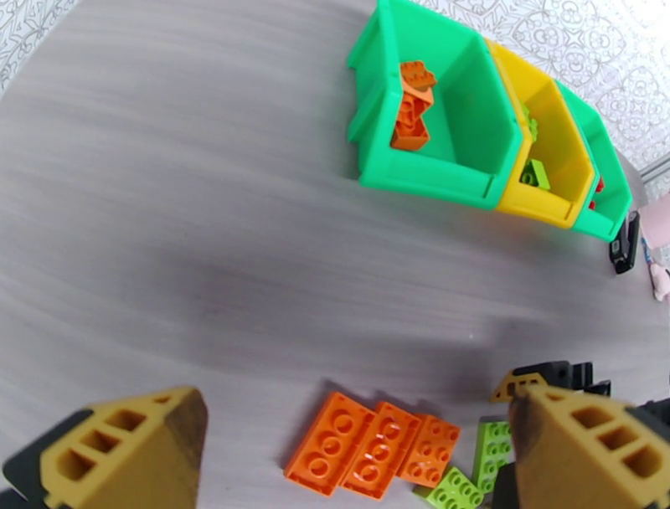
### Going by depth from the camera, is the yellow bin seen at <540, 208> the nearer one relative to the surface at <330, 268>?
No.

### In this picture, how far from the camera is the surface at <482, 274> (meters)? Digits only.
0.284

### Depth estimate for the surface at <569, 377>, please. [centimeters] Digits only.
18.0

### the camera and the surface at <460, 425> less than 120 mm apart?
No.

